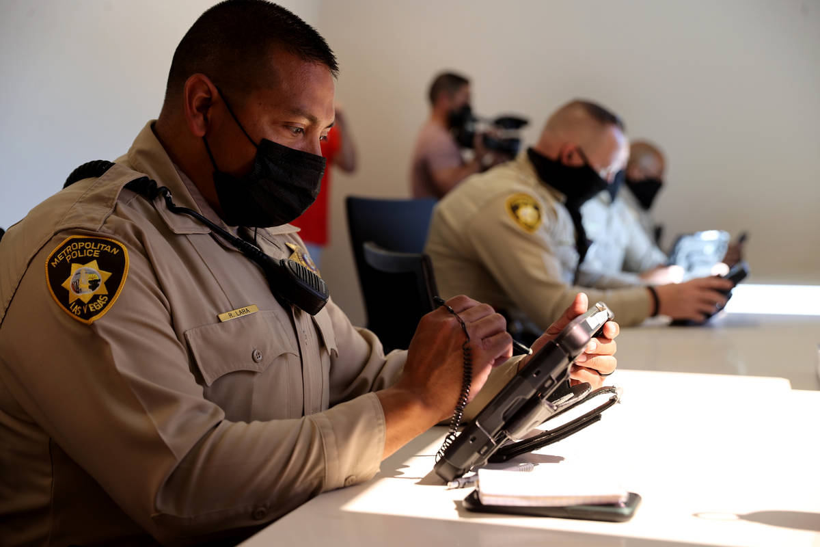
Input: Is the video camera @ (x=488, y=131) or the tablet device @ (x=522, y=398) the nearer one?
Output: tablet device
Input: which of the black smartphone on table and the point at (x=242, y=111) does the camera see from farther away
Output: point at (x=242, y=111)
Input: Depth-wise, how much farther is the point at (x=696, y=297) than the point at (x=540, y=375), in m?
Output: 1.11
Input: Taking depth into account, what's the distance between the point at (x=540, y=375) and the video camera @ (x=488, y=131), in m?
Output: 2.86
